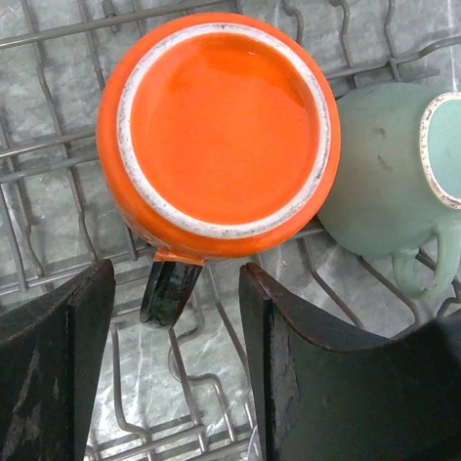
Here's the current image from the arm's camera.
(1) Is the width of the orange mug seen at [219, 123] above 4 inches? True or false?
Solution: false
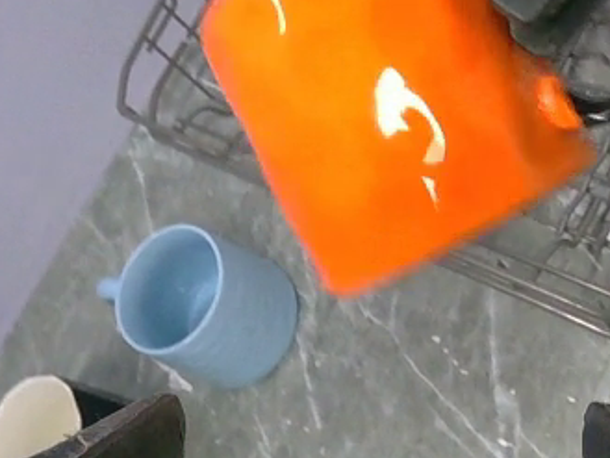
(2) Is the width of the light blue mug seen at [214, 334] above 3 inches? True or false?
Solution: true
